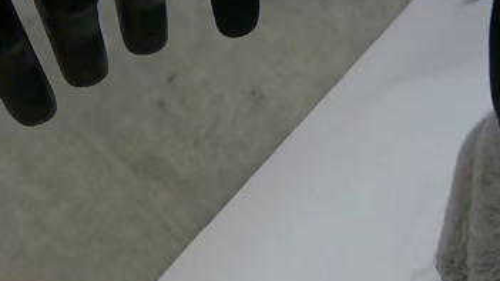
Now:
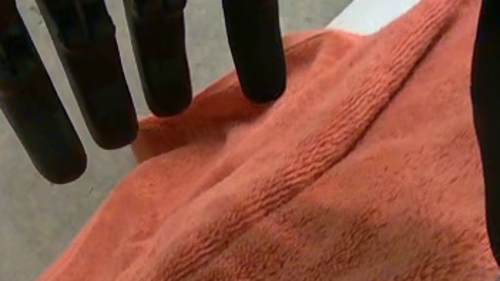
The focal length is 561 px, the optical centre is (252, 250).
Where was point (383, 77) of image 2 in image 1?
out of view
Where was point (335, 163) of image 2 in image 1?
out of view
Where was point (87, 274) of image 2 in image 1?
out of view
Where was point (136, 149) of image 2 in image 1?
out of view
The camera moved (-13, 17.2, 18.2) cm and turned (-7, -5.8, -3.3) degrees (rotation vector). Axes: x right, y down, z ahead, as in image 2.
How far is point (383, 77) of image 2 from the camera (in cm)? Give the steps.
Same point in image 1: out of view, so can't triangulate
Estimated depth ≈ 24.5 cm
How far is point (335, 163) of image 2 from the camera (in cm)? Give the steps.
Same point in image 1: out of view, so can't triangulate
Estimated depth ≈ 22.8 cm
